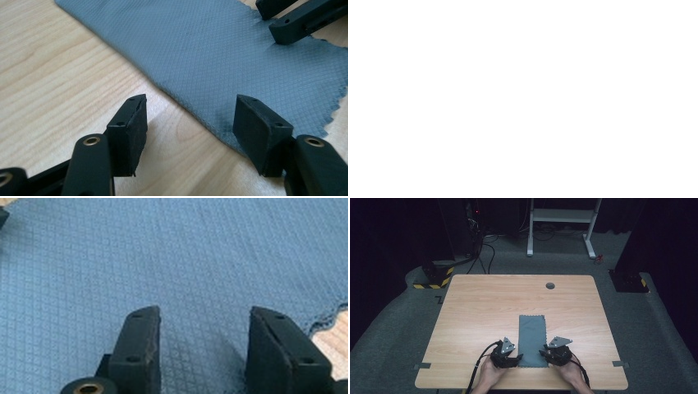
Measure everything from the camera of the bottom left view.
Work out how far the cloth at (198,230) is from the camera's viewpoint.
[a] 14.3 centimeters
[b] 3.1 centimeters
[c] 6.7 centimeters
a
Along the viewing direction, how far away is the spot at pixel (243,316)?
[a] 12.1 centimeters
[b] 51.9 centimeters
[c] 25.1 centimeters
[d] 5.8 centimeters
a
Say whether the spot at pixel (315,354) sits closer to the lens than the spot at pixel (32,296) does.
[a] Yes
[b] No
a
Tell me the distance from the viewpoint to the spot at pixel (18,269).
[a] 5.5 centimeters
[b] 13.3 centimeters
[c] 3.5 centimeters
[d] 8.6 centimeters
b
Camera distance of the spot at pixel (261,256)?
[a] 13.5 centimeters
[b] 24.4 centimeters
a
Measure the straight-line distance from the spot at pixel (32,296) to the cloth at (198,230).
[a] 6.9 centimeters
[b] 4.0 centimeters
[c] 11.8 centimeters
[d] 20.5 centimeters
a
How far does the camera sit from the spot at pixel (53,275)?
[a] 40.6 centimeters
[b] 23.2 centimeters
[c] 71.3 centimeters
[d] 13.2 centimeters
d
